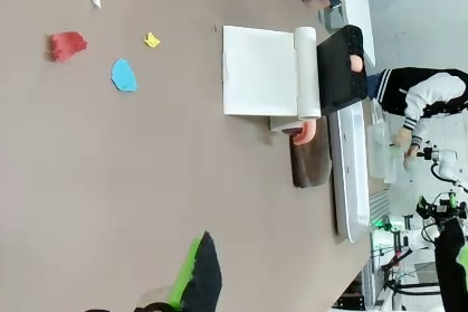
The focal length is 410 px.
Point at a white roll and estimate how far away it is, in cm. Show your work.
Location: (306, 36)
Endpoints: (304, 27), (309, 117)
Size in the image = sqrt((309 - 304)**2 + (117 - 27)**2) = 90 px
Actual size ~ 10.7 cm
Distance from the camera = focal length * actual size / size in the image = 410 * 10.7 / 90 = 48.7 cm
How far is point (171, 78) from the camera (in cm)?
34.9
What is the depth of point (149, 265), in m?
0.286
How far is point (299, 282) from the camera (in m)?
0.591
